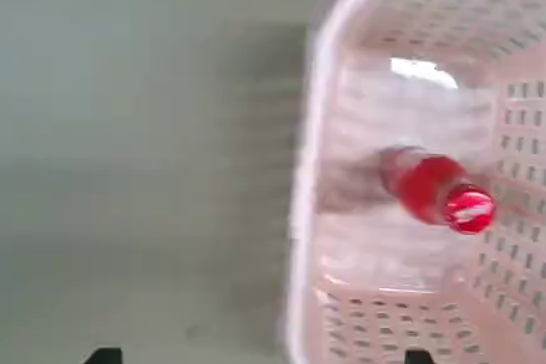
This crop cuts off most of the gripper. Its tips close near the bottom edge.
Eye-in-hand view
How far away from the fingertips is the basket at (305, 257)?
0.149 m

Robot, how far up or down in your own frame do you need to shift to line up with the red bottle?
Up by 0.039 m

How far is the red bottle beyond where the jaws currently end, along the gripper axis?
0.156 m

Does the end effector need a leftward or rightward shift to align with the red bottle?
Right

